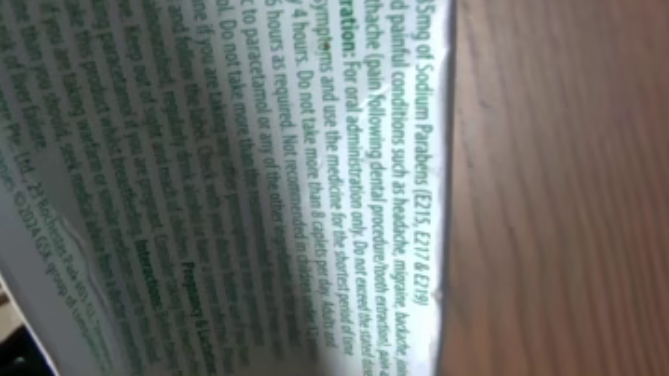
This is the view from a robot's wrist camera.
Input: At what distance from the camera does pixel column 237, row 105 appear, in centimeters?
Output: I'd say 6.0 cm.
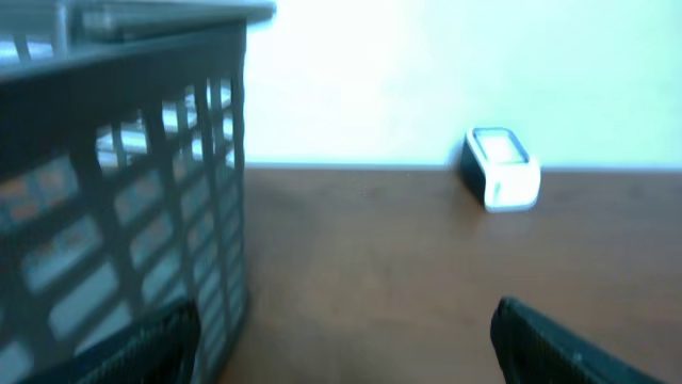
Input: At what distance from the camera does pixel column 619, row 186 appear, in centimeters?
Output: I'd say 59.8 cm.
